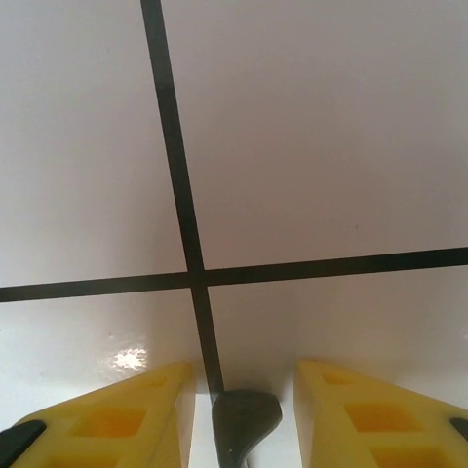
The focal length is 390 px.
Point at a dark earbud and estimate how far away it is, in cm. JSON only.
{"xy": [246, 422], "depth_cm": 8.9}
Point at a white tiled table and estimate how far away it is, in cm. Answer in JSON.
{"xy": [363, 146], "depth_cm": 7.6}
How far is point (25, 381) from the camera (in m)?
0.102
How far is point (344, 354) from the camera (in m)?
0.089
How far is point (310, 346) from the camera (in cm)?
9.0
